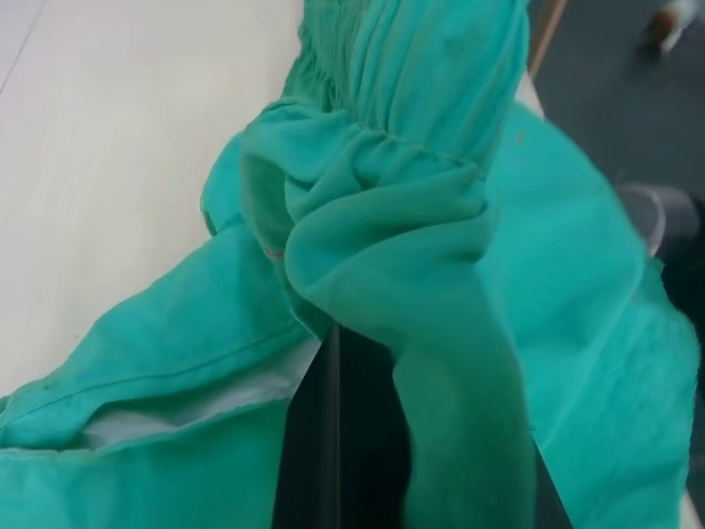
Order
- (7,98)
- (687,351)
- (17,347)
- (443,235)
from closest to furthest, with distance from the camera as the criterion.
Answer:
(443,235) → (687,351) → (17,347) → (7,98)

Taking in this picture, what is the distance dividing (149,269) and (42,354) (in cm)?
6.5

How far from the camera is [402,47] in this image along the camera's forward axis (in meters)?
0.072

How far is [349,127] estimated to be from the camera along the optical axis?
81 millimetres

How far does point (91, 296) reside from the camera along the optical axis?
234 mm

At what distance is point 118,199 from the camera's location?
0.264 metres

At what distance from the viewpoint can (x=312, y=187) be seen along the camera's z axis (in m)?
0.079

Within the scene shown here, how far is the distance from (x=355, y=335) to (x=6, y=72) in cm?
39.1

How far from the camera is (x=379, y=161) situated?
7.3 cm

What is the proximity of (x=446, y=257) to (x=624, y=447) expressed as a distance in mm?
98

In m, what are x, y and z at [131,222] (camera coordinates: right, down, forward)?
(-0.126, -0.024, 0.256)

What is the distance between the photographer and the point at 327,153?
0.267 ft

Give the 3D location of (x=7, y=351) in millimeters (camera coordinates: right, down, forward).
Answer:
(-172, 43, 219)

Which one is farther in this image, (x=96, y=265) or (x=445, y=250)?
(x=96, y=265)

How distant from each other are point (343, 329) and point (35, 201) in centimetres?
27.7

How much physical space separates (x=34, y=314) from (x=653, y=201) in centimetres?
44.3

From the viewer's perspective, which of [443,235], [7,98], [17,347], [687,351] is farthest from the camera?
[7,98]

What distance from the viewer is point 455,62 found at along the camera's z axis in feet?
0.226

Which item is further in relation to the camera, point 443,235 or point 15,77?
point 15,77

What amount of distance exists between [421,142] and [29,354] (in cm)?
23.4

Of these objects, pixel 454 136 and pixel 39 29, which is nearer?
pixel 454 136

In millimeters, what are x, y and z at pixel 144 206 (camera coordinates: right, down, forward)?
(-122, -34, 261)

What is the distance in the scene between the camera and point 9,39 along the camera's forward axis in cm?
34.2
